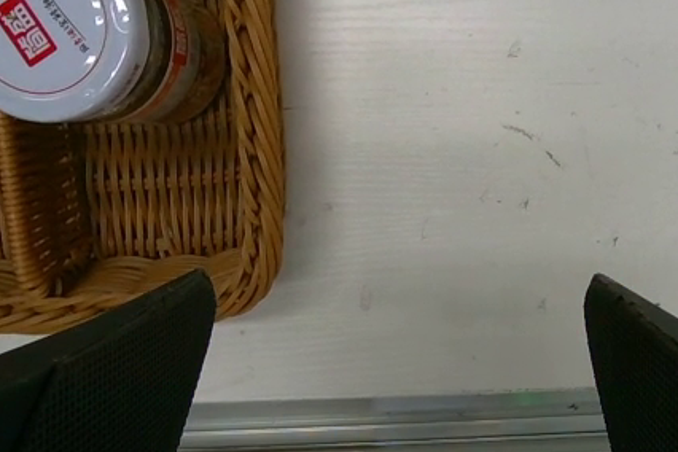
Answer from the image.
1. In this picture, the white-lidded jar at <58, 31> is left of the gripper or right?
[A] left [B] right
[A] left
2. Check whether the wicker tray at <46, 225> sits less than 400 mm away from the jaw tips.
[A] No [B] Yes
[B] Yes
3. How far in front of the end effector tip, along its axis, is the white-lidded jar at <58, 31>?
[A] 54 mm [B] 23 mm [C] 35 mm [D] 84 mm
[D] 84 mm
